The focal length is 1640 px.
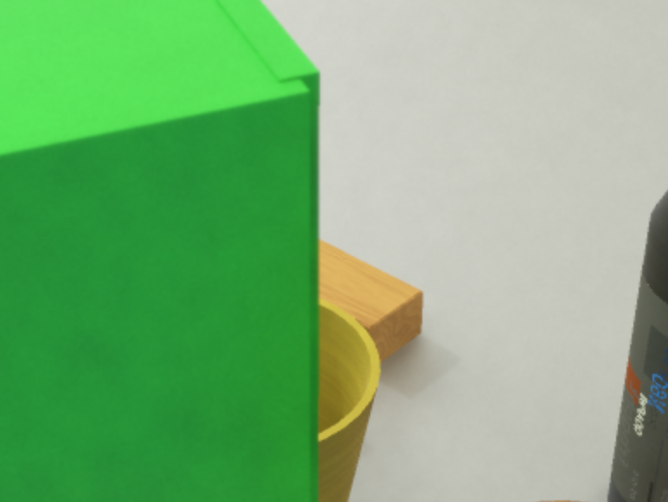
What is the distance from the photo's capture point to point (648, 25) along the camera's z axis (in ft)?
3.02

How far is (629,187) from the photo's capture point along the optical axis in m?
0.79

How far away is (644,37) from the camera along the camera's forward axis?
90.8 cm

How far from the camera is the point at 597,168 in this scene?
799mm

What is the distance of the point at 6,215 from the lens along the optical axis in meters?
0.21

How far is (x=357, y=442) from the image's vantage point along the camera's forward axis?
540 mm

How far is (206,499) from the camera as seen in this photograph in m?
0.25

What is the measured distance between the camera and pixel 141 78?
0.720ft

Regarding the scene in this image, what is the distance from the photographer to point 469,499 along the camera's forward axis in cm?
61.1
